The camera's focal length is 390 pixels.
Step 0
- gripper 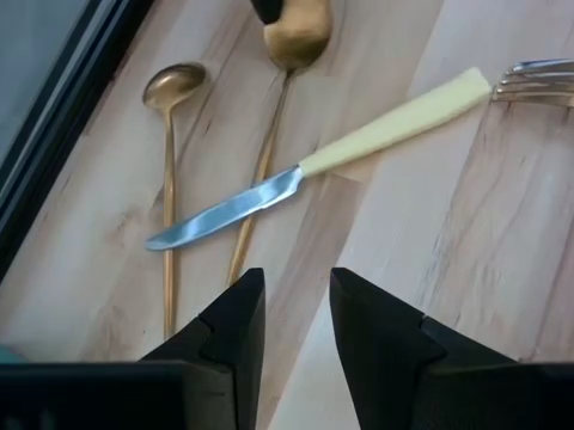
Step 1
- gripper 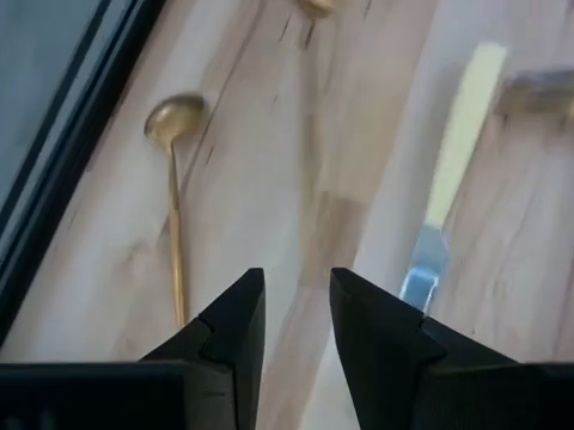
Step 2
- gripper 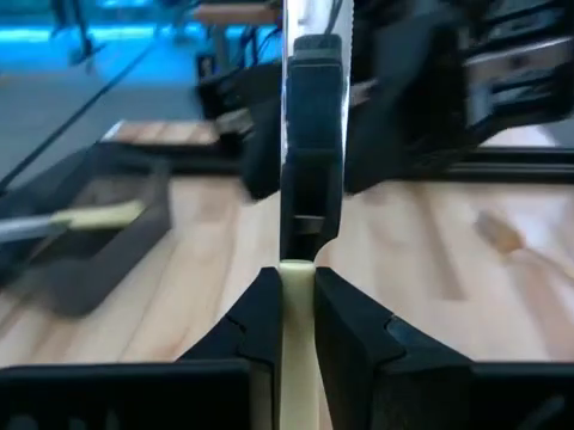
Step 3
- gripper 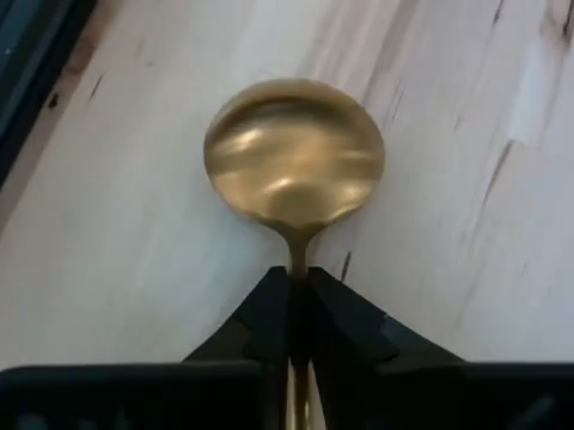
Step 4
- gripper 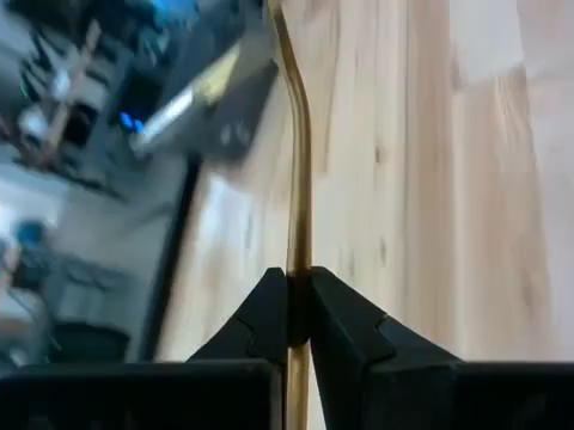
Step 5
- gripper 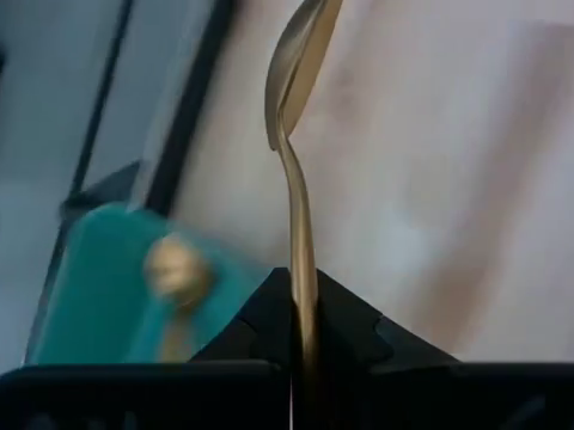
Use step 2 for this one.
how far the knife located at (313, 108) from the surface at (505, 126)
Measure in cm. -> It comes to 11.8 cm.
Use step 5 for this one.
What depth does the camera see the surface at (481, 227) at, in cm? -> I'd estimate 21.6 cm.
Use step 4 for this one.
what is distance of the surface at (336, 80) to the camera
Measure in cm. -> I'd say 37.4 cm.
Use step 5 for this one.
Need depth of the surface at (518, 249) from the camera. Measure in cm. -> Roughly 20.8 cm.
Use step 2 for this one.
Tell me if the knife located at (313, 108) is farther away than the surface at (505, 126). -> nope
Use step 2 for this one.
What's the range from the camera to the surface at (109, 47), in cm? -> 399.2 cm.
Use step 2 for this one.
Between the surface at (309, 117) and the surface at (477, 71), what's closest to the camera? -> The surface at (309, 117) is closer.
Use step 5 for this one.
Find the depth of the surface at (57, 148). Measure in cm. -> Its depth is about 181.8 cm.
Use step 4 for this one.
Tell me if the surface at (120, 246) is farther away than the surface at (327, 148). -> yep
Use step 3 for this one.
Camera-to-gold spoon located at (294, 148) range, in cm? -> 9.2 cm, roughly.
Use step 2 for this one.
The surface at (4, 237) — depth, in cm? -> The surface at (4, 237) sits about 35.4 cm away.
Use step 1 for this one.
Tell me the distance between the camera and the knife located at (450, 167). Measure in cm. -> Looks like 22.1 cm.
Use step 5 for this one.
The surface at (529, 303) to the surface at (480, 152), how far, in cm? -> I'd say 8.4 cm.
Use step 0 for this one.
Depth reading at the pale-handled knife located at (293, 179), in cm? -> The camera is 23.6 cm from the pale-handled knife located at (293, 179).
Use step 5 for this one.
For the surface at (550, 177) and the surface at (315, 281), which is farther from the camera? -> The surface at (550, 177) is more distant.
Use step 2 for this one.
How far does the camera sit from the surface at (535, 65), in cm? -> The depth is 16.1 cm.
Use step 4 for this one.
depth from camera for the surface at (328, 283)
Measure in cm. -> Around 9.5 cm.
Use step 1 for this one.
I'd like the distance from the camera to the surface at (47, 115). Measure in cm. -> Estimated at 161.8 cm.
